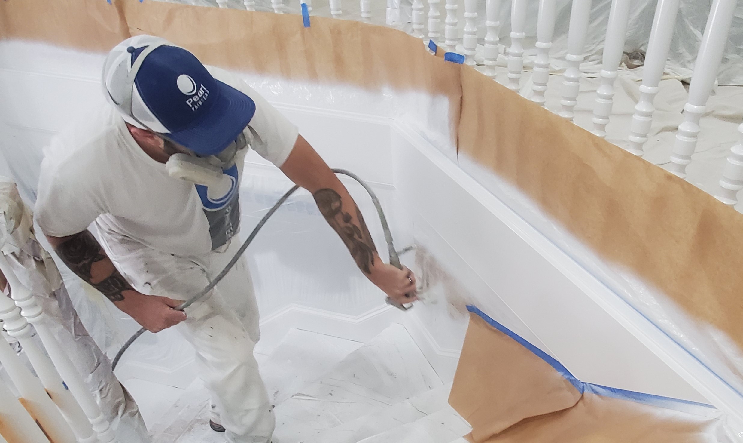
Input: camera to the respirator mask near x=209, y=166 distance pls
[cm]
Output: Around 118.1 centimeters
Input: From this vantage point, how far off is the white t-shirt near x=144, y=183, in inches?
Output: Around 49.0 inches
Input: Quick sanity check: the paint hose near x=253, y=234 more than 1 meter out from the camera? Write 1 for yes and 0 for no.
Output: 1
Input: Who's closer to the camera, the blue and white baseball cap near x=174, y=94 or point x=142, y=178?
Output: The blue and white baseball cap near x=174, y=94
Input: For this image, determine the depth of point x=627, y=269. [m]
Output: Around 1.089 meters
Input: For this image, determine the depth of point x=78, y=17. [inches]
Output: Around 66.9 inches
